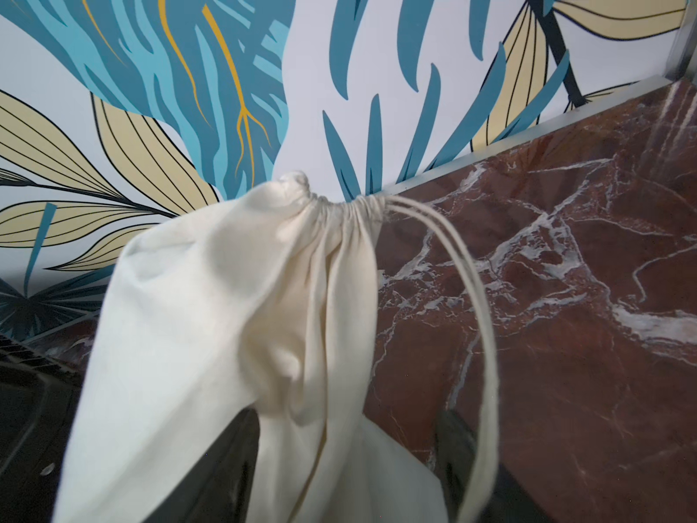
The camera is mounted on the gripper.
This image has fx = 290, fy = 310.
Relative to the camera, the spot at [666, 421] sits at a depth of 0.16 meters.
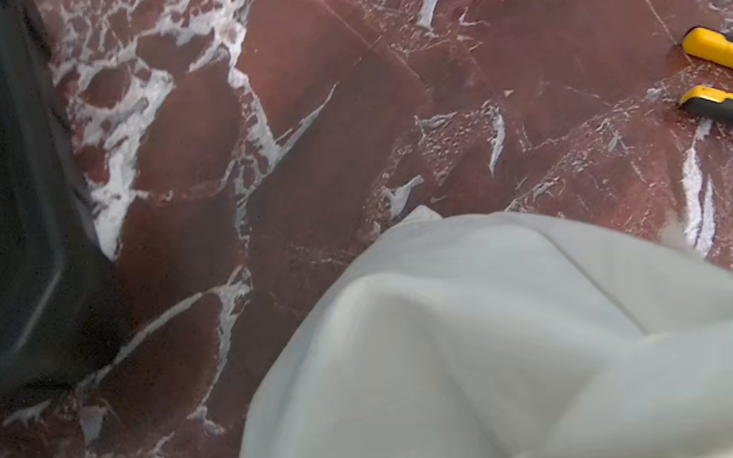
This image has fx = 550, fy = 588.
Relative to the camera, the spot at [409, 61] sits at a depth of 0.30 meters.
